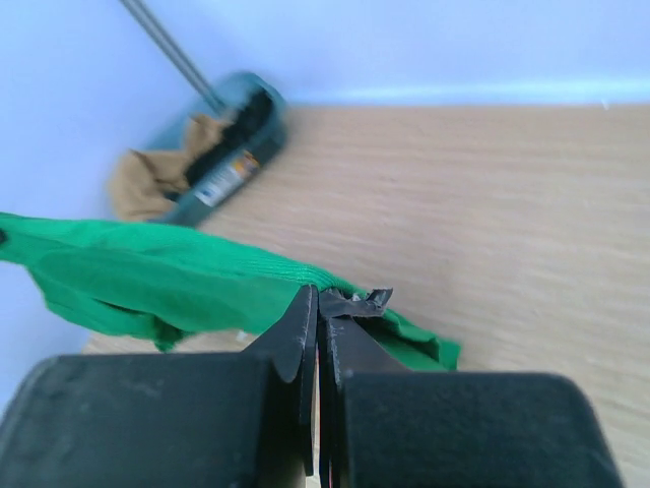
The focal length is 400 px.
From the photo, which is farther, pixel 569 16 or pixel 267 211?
pixel 267 211

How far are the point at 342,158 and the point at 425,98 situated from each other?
0.18 meters

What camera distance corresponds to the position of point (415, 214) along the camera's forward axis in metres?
0.59

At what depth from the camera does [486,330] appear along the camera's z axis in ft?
1.57

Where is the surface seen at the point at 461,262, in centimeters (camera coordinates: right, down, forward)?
(18.0, 2.6, 53.0)

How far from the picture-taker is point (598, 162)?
51.7 cm

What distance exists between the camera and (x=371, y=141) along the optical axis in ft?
2.30

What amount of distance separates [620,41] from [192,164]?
0.71 m

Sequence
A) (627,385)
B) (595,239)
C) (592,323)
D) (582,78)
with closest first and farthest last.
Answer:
(627,385)
(592,323)
(595,239)
(582,78)

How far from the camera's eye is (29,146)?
2.295 feet

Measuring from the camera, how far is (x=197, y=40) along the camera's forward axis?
83.3cm

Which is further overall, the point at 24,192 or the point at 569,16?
the point at 24,192

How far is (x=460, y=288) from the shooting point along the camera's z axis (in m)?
0.52

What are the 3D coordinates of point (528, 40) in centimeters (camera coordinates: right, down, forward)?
(28.4, -28.6, 55.4)

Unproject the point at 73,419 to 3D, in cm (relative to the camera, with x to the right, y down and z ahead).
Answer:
(-2.5, 1.7, 3.9)

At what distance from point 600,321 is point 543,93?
1.167ft

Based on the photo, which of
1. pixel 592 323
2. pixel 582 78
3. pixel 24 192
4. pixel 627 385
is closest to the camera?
pixel 627 385

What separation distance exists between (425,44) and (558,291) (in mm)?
420

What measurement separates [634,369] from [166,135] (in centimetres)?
88.7

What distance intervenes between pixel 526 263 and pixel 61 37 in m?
0.85

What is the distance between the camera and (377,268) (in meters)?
0.58

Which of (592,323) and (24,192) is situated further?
(24,192)

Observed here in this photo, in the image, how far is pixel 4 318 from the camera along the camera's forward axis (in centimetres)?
71.3
